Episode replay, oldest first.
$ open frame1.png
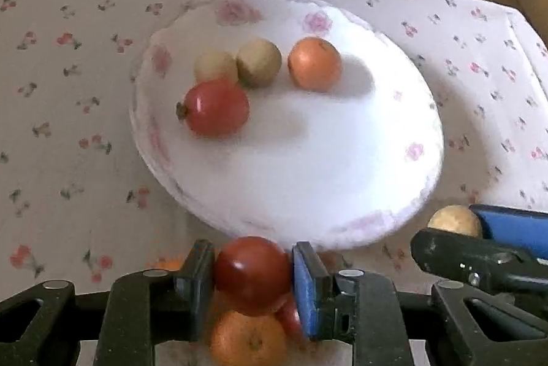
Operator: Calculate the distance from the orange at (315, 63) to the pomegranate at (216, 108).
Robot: Approximately 74 millimeters.
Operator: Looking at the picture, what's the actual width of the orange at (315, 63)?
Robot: Approximately 35 millimeters.
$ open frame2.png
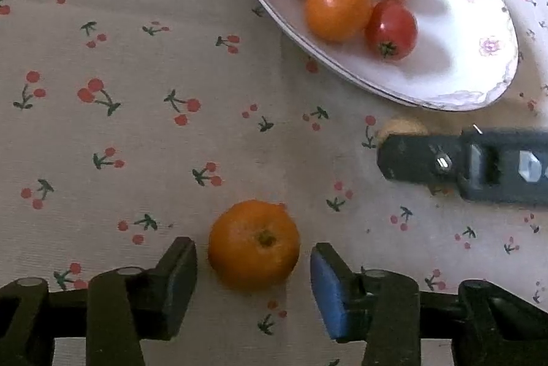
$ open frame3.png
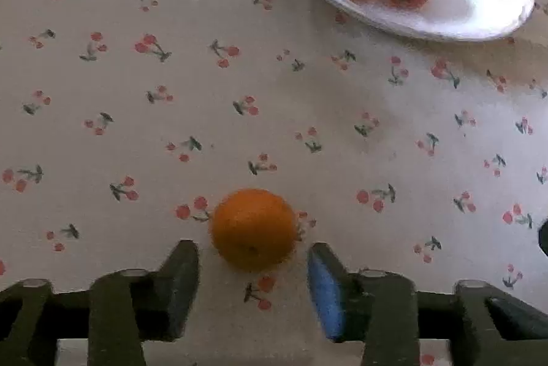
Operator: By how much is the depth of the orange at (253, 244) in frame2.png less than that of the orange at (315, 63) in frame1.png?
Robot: 120 millimeters.
